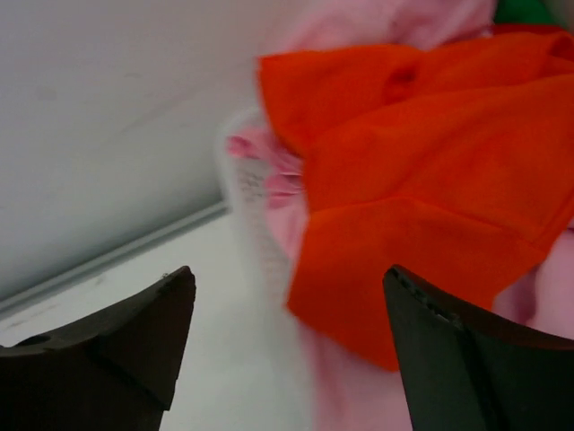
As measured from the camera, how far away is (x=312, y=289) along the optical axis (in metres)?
0.270

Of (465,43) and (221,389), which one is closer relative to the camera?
(465,43)

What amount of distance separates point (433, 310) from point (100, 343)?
0.272 feet

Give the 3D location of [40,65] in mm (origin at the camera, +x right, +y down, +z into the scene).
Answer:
(-161, -101, 228)

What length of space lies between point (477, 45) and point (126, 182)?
345 millimetres

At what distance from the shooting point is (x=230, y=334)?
40.9cm

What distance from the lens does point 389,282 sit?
14.0 cm

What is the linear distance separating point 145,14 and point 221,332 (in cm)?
32.5

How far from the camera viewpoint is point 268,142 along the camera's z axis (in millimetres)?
341

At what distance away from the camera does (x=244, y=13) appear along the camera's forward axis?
23.5 centimetres

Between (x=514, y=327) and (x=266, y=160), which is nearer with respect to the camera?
(x=514, y=327)

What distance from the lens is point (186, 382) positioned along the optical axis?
1.343 feet

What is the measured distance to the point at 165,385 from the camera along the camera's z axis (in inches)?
4.44

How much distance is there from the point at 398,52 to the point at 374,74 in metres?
0.025

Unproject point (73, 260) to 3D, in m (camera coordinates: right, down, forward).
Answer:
(-0.301, 0.055, 0.492)

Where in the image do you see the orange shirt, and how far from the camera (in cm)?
(421,180), 25.4 cm

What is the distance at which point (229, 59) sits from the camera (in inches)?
10.49

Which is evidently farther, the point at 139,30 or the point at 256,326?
the point at 256,326
